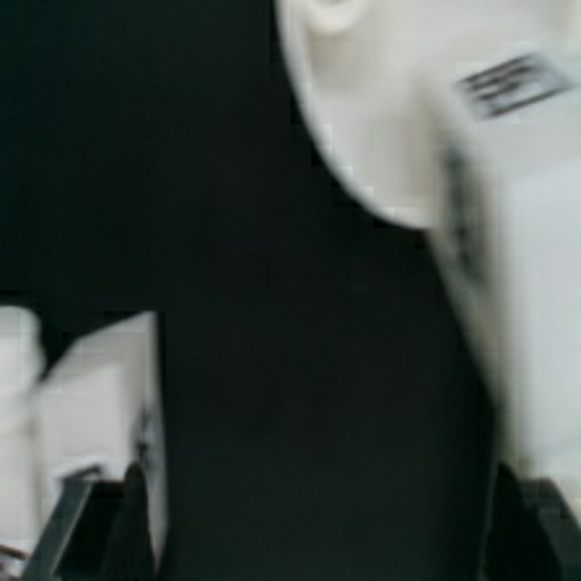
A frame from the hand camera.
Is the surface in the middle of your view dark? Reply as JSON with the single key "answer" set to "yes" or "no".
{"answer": "yes"}
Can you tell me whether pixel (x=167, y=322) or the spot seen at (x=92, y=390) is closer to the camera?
The spot seen at (x=92, y=390).
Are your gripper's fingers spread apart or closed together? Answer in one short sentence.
They are spread apart.
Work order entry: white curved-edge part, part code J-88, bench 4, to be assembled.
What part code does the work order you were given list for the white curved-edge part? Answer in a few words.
J-88
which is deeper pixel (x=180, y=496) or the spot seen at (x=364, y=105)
Pixel (x=180, y=496).
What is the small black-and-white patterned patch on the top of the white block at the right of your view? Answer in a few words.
A printed marker tag
